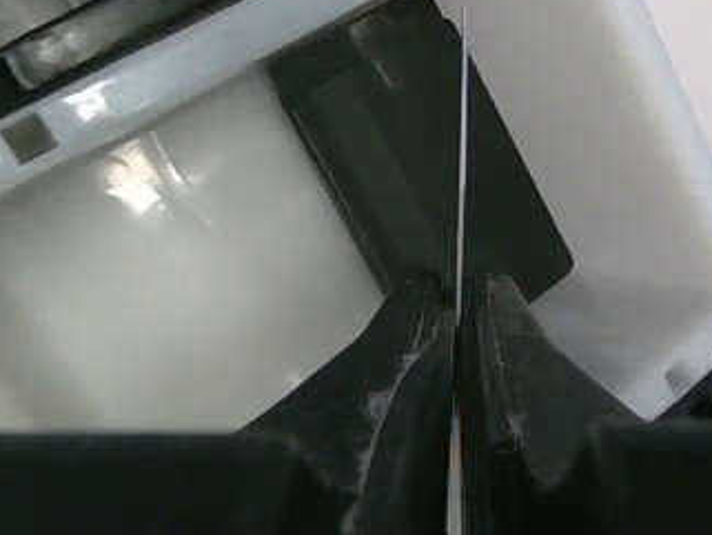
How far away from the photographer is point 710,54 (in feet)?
0.926

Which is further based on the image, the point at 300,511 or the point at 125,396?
the point at 125,396

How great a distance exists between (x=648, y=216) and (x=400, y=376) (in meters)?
0.139

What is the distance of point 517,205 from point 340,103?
6.0cm

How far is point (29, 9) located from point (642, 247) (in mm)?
163

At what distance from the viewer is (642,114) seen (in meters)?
0.190

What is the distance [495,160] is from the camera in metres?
0.246

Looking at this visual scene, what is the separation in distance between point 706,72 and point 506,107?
0.300 ft

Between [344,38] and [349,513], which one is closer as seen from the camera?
[349,513]

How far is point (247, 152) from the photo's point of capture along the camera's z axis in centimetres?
23.4

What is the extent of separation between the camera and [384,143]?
236mm

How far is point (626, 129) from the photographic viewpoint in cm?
19.9

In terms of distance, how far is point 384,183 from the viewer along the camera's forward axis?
9.36 inches

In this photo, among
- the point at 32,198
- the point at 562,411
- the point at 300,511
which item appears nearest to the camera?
the point at 300,511

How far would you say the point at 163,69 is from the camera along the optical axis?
154mm

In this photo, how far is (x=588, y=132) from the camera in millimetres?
213

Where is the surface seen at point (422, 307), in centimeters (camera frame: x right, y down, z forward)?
(0.9, 0.5, 11.7)

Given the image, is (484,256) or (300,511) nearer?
(300,511)

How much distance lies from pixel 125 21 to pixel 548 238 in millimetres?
145

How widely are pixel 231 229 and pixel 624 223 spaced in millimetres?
103

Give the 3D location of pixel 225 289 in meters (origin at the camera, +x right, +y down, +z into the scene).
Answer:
(-0.033, 0.005, 0.236)

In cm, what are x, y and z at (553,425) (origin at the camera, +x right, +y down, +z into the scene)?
(1.8, 1.4, 7.9)

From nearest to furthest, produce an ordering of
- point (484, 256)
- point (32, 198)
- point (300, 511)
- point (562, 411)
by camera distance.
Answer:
1. point (300, 511)
2. point (562, 411)
3. point (32, 198)
4. point (484, 256)
